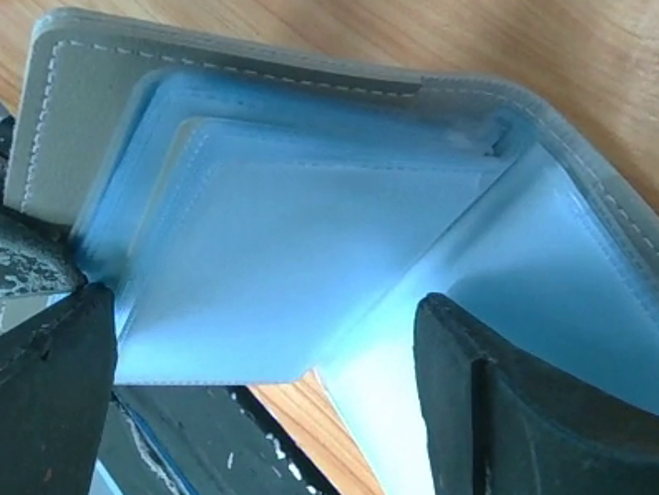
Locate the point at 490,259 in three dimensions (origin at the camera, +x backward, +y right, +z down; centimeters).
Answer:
(-14.4, 3.2, 0.2)

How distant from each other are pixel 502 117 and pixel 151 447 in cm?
22.2

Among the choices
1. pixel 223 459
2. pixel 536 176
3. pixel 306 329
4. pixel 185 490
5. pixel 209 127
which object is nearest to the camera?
pixel 209 127

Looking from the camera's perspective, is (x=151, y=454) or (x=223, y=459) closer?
(x=223, y=459)

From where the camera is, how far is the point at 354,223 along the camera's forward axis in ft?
0.460

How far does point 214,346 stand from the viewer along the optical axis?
6.73 inches

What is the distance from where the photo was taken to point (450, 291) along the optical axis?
15.3 cm

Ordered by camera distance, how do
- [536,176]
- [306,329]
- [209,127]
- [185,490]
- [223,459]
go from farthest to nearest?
[185,490]
[223,459]
[306,329]
[536,176]
[209,127]

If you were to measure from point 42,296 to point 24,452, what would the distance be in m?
0.045

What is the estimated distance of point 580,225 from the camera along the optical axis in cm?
13.0

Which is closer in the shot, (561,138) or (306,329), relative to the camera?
(561,138)

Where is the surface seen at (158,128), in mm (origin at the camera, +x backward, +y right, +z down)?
(-114, -28, -19)

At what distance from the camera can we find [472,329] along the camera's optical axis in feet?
0.388

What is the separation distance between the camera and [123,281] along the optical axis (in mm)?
142

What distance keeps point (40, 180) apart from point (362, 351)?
0.095 m

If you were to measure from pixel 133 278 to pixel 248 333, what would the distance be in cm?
3.7

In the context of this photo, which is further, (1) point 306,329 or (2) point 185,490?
(2) point 185,490

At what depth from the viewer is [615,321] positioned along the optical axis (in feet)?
0.425

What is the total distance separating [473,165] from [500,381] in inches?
2.05

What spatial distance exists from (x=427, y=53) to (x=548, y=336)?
62mm

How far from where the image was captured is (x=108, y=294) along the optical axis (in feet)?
0.468

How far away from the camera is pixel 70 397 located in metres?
0.120

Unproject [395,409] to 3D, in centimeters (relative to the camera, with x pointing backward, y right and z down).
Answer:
(-18.4, 1.7, 4.1)
